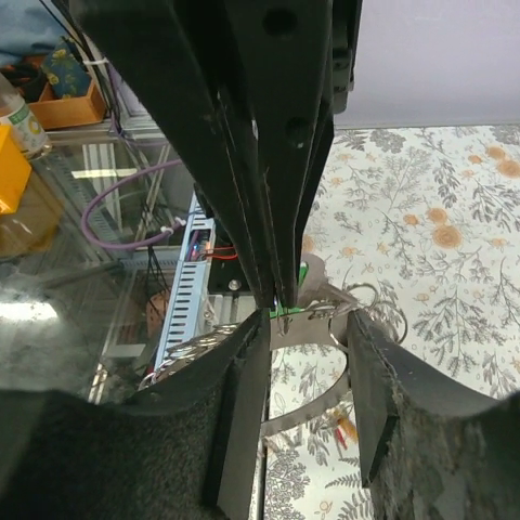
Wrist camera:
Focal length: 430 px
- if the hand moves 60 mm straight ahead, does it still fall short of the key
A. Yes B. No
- B. No
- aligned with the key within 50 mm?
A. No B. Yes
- B. Yes
